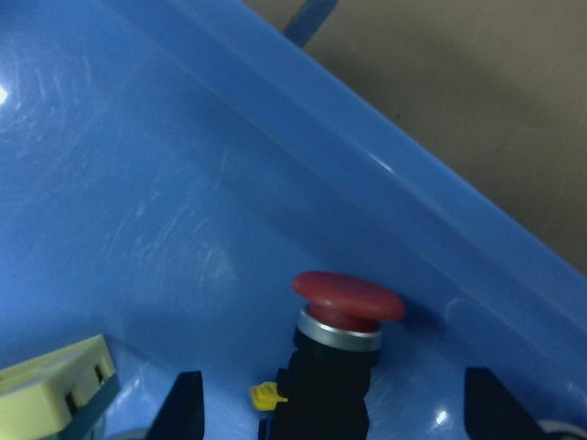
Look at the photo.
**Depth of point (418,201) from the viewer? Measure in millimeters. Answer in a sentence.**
The range from the camera to point (418,201) is 155 millimeters.

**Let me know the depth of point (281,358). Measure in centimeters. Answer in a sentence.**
Point (281,358) is at a depth of 17.8 centimeters.

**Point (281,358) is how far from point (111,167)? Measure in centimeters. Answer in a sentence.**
The estimated distance from point (281,358) to point (111,167) is 9.9 centimeters.

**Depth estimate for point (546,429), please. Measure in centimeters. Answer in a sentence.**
Point (546,429) has a depth from the camera of 10.6 centimeters.

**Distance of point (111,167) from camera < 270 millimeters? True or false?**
True.

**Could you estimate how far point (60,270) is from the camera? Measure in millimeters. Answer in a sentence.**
The distance from the camera to point (60,270) is 173 millimeters.

